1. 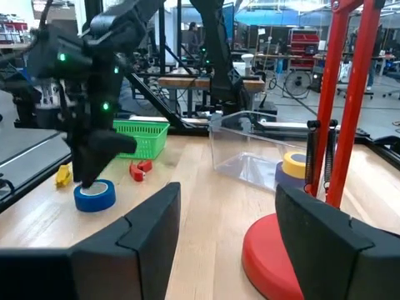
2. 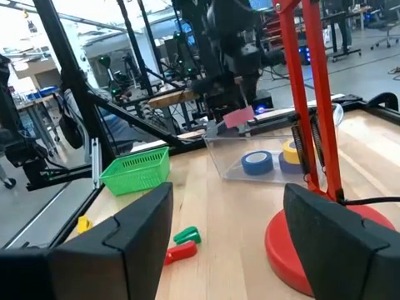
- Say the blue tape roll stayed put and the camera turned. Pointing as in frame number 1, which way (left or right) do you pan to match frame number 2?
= left
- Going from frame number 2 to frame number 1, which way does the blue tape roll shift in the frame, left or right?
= left
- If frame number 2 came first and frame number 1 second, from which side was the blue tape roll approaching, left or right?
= right
